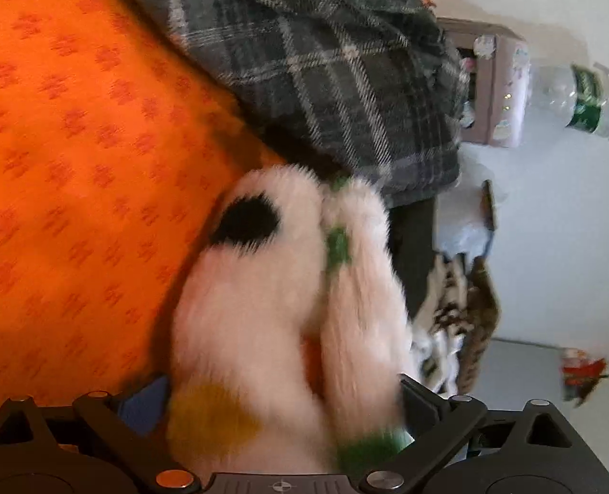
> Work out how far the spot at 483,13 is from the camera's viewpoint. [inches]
26.6
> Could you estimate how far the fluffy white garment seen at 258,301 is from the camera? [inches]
5.2
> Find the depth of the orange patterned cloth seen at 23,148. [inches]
3.2
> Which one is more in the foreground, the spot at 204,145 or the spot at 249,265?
spot at 249,265
